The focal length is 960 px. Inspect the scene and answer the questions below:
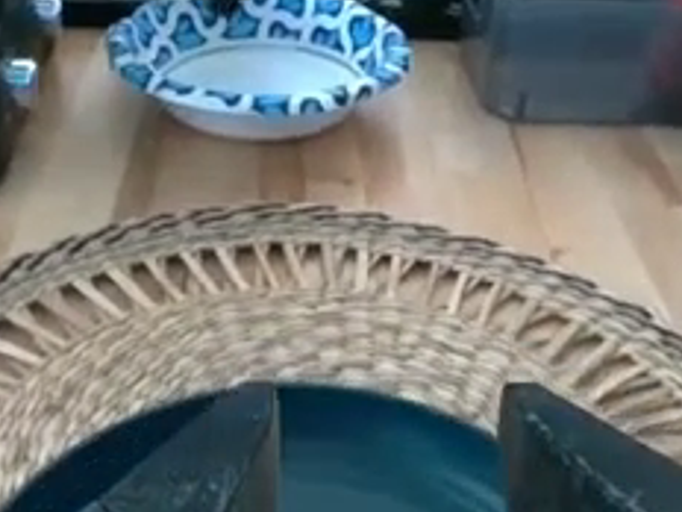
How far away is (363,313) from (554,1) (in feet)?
0.818

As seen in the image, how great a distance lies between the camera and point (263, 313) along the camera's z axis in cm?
41.3

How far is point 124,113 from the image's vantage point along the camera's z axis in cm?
56.9

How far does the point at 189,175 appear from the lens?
51.4 centimetres

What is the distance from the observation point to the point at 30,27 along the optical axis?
55.3 centimetres

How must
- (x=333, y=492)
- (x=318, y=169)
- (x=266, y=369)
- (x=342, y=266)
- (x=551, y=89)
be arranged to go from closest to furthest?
(x=333, y=492) → (x=266, y=369) → (x=342, y=266) → (x=318, y=169) → (x=551, y=89)

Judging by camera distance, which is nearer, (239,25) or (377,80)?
(377,80)

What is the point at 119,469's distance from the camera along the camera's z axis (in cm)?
30.5

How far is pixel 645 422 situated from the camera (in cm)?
37.8

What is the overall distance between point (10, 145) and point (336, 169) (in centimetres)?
17.7

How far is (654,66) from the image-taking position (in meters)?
0.582

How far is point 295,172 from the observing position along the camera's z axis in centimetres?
52.4

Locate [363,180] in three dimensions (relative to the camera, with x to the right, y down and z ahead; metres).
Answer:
(0.011, -0.041, 0.523)

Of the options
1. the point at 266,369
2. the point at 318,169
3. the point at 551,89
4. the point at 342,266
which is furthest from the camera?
the point at 551,89

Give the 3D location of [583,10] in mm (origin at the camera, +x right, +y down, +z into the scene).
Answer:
(140, -143, 560)

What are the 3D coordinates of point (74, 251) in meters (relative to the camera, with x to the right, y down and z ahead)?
(-0.124, -0.002, 0.438)

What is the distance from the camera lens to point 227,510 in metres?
0.073

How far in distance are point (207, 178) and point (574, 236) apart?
19.5cm

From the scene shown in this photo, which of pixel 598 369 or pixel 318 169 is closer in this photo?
pixel 598 369

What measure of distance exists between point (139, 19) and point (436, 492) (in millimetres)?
390

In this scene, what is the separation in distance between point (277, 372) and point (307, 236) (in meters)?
0.097

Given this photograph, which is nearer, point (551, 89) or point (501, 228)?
point (501, 228)
